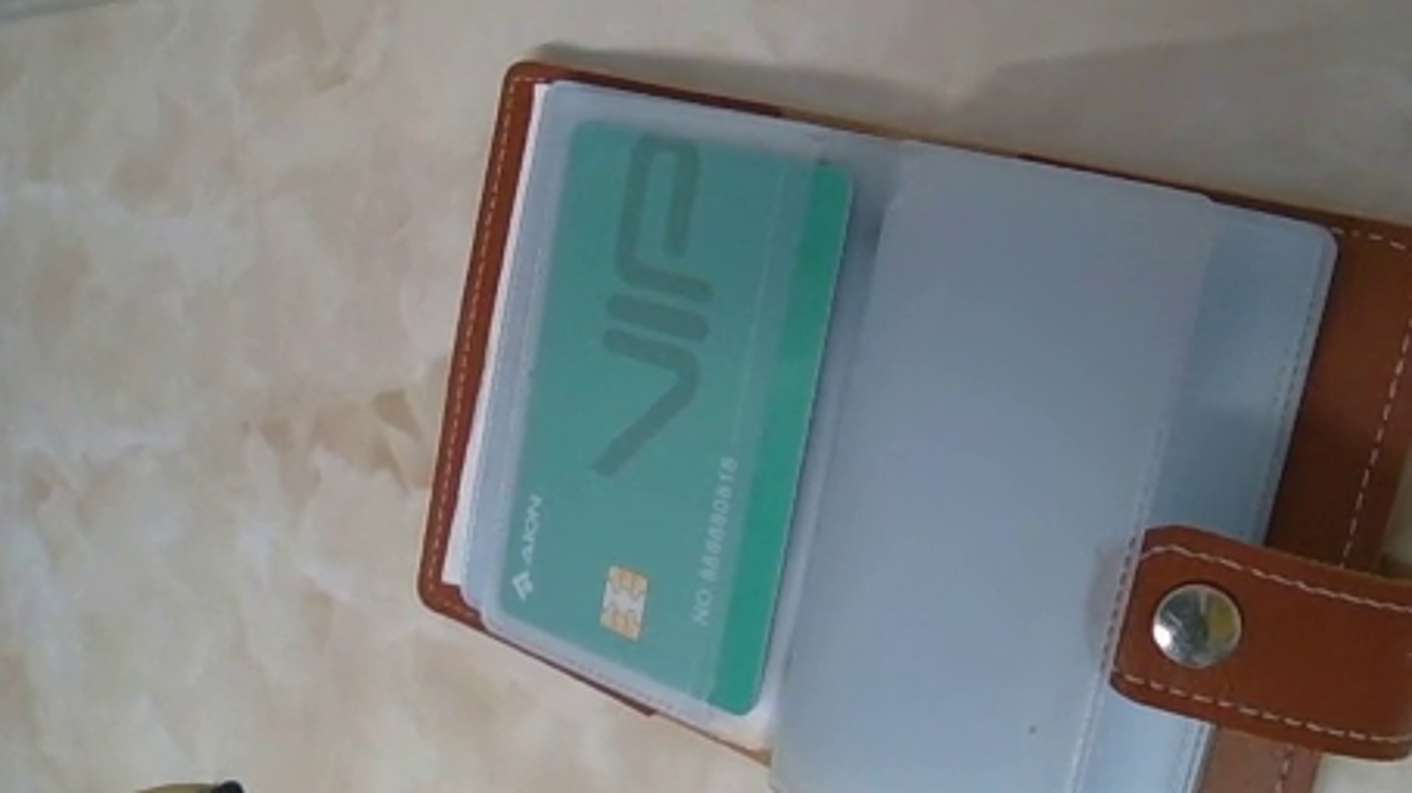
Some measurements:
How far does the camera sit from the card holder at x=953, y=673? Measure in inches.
Approx. 6.6 in
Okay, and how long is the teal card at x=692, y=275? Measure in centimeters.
Approx. 8.5 cm
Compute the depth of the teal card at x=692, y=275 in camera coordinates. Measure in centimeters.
Approx. 19.1 cm
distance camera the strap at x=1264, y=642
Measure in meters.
Approx. 0.138 m
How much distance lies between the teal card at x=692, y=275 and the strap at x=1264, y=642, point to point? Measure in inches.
Approx. 3.9 in
